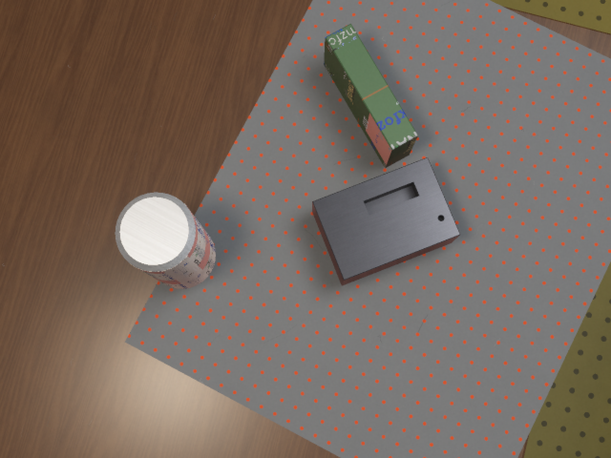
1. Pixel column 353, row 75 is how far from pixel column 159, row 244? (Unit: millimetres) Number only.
203
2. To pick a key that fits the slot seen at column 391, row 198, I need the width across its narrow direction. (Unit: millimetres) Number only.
12
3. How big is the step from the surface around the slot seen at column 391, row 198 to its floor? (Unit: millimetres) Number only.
15
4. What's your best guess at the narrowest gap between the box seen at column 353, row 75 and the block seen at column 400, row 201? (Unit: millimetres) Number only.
12
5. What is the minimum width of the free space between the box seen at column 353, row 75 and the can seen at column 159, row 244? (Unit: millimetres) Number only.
151
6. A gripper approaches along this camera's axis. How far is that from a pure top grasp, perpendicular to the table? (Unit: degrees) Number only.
9
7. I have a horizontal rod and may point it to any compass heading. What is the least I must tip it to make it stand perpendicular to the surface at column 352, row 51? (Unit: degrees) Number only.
90
